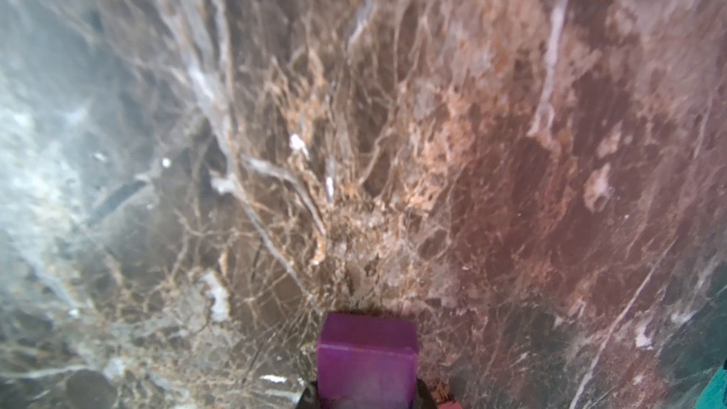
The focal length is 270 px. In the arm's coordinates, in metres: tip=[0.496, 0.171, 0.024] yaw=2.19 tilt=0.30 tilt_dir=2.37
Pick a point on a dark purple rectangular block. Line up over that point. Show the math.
Dark purple rectangular block: pixel (366, 354)
Spot straight below the gripper: (362, 392)
Gap right in the picture ≈ -0.002 m
Gap up in the picture ≈ 0.028 m
Picture right, in the arm's axes = (cos(yaw), sin(yaw)) = (cos(2.19), sin(2.19)) = (-0.580, 0.814)
Picture up, in the arm's axes = (-sin(yaw), cos(yaw)) = (-0.814, -0.580)
Move = gap right × picture right + gap up × picture up = -0.002 × (-0.580, 0.814) + 0.028 × (-0.814, -0.580) = (-0.022, -0.018) m
Target = tip + move = (0.496, 0.171) + (-0.022, -0.018) = (0.474, 0.153) m
Distance to move = √((-0.022)² + (-0.018)²) = 0.028 m
Already lined up (within 0.02 m)? 0.028 ≥ 0.02, so no
